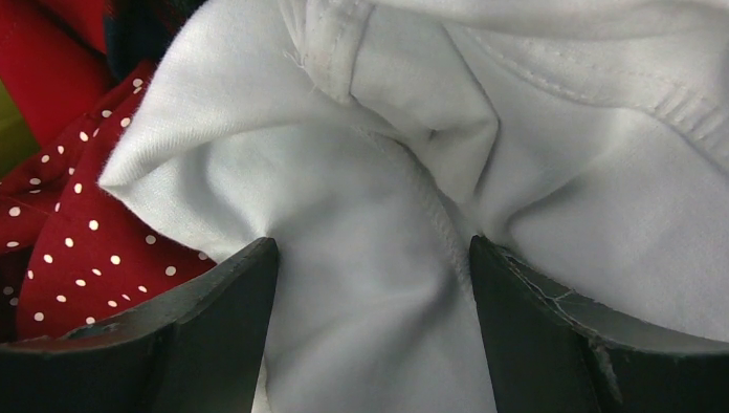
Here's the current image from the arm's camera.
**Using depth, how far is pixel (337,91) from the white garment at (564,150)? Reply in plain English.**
I'd say 6.0 cm.

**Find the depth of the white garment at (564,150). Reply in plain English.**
About 11.3 cm from the camera.

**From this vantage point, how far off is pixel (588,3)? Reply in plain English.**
Somewhere near 9.5 cm.

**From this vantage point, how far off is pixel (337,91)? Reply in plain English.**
11.6 cm from the camera.

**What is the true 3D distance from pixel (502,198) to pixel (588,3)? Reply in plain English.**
approx 5.2 cm

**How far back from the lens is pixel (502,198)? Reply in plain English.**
Roughly 12.4 cm.

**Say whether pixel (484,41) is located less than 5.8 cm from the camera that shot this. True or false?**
False

